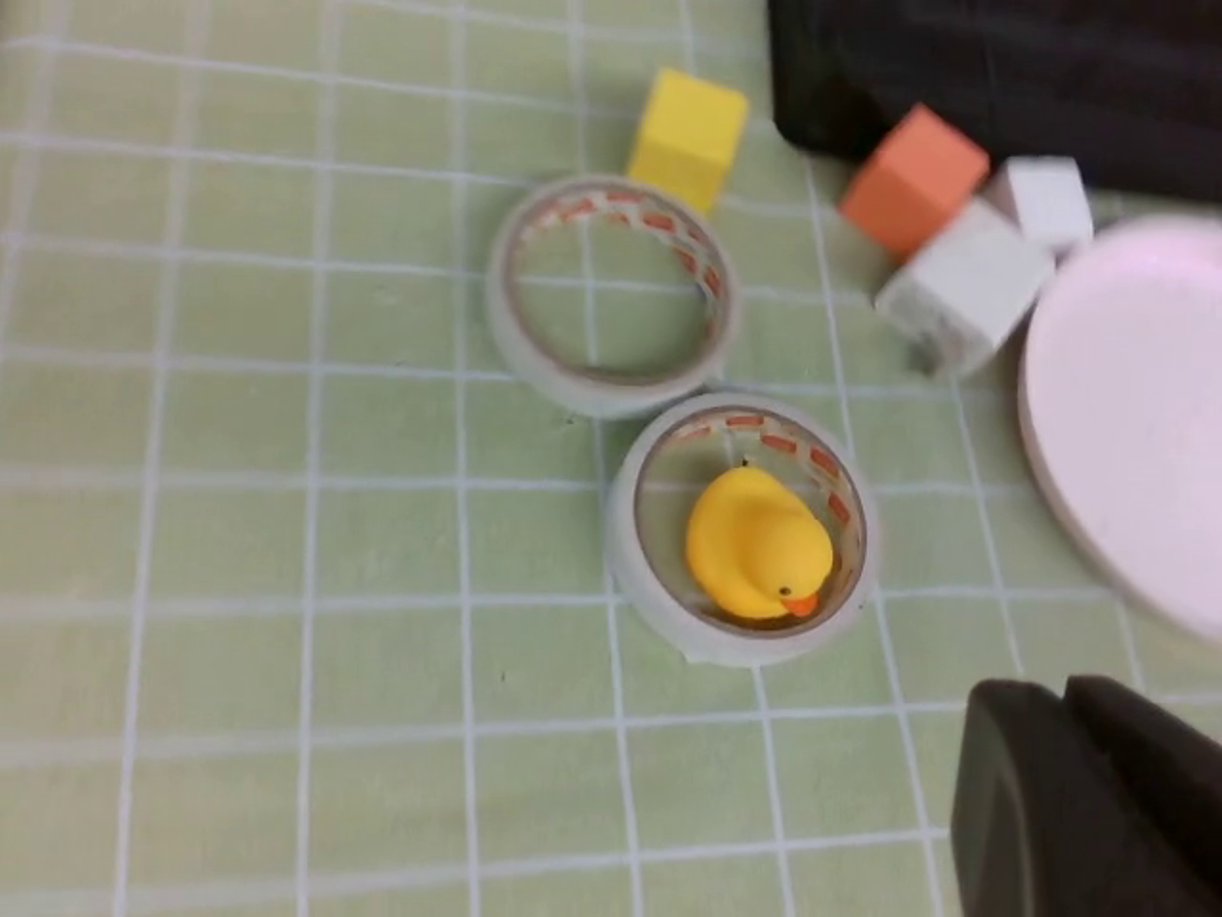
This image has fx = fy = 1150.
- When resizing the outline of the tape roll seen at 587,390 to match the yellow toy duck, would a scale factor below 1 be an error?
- No.
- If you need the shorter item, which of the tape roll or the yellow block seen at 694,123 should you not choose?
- The tape roll.
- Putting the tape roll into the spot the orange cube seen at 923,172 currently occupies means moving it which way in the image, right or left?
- Right.
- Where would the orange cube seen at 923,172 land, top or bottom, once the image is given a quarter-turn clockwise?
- Bottom.
